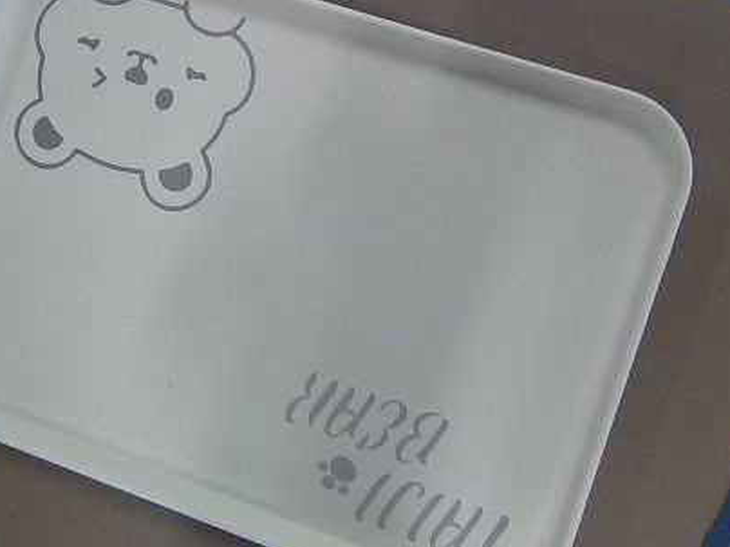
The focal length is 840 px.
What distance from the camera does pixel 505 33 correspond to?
1.133 ft

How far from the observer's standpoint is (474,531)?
1.160 ft

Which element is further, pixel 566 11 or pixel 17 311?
pixel 17 311

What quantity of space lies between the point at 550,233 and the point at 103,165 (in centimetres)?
19.4

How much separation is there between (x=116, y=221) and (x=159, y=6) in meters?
0.096

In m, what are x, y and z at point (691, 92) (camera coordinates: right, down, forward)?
(0.132, -0.073, 0.340)

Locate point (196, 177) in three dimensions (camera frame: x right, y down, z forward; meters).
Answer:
(-0.073, -0.042, 0.358)

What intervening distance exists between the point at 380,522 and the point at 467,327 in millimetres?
89

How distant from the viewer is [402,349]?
0.353 meters

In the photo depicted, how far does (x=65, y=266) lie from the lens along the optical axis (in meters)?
0.364

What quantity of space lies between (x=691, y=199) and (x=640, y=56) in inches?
2.42

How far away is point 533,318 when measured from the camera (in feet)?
1.141

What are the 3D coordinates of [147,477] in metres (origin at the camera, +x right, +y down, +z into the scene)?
(-0.093, 0.087, 0.361)

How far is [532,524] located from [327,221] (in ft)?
0.489

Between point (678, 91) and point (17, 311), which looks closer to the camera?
point (678, 91)

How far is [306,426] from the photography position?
35.8cm

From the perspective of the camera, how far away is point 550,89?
34.1 centimetres

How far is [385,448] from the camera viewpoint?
35.5 centimetres

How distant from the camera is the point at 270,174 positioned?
13.98 inches
